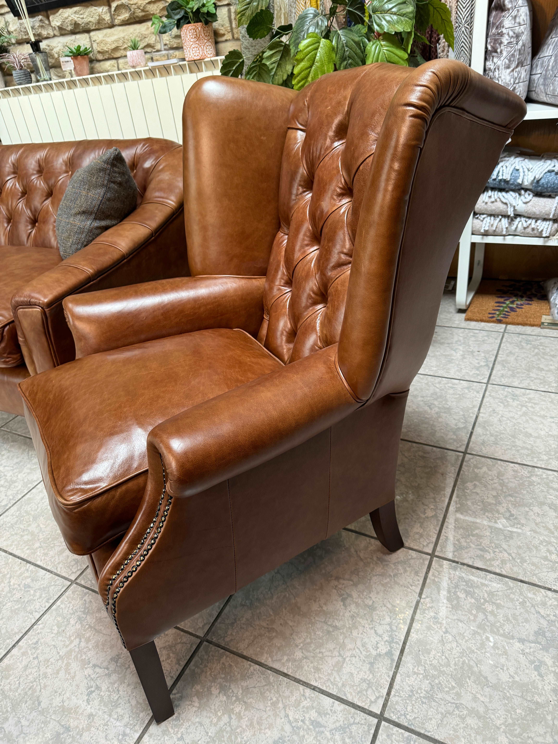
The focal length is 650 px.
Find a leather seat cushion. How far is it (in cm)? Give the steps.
Position in the image: (121, 420)
Opposite edges: (47, 492), (224, 329)
Size in pixels = √((224 − 47)² + (492 − 329)²) = 241 px
Real size ≈ 49.2 cm
Depth = focal length × real size / size in pixels = 650 × 49.2 / 241 = 132.7 cm
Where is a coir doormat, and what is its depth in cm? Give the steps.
Position in the image: (509, 303)
Opposite edges: (469, 306), (547, 302)
Size in pixels = √((547 − 469)² + (306 − 302)²) = 78 px
Real size ≈ 32.3 cm
Depth = focal length × real size / size in pixels = 650 × 32.3 / 78 = 269.2 cm
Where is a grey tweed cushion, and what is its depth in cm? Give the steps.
Position in the image: (94, 201)
Opposite edges: (60, 254), (123, 158)
Size in pixels = √((123 − 60)² + (254 − 158)²) = 115 px
Real size ≈ 36.5 cm
Depth = focal length × real size / size in pixels = 650 × 36.5 / 115 = 206.3 cm
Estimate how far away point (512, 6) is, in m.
2.170
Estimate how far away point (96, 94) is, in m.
3.059
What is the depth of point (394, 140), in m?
0.963
